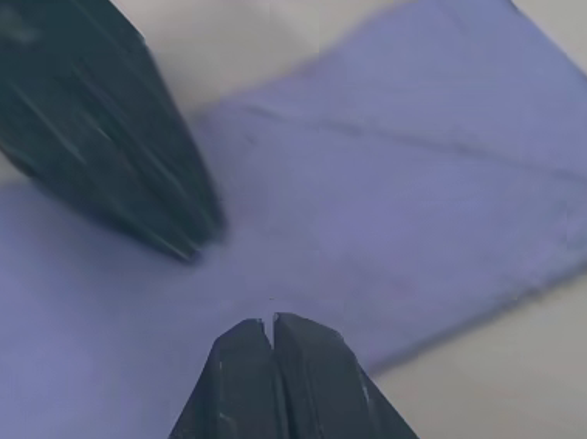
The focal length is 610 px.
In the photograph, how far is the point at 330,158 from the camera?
0.422 ft

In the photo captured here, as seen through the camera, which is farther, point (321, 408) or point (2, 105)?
point (2, 105)

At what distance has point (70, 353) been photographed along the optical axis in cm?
10.6

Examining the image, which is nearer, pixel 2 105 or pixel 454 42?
pixel 2 105

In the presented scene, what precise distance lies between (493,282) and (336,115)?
48 mm

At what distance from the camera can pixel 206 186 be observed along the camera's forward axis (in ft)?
0.378

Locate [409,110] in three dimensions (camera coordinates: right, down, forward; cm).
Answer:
(2.4, -2.3, 13.3)

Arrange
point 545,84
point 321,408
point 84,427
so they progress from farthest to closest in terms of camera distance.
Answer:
1. point 545,84
2. point 84,427
3. point 321,408

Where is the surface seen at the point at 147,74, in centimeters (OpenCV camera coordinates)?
(-2.6, -2.6, 11.0)

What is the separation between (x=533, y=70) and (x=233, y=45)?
0.068 m

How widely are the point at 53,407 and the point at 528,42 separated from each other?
0.124 m

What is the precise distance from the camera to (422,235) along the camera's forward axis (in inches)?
4.61

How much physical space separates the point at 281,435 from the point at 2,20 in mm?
86

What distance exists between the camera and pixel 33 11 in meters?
0.105

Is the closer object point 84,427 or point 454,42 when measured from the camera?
point 84,427

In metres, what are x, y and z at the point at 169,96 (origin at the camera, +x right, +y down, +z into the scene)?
(-0.023, -0.023, 0.113)

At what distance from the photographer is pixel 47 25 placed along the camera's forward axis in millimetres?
105

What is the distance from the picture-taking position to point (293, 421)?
67 mm

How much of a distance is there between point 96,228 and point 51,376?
0.032m

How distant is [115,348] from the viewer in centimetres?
10.7

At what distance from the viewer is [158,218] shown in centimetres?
11.0

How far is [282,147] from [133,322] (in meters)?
0.049

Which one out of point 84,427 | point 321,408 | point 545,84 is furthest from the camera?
point 545,84
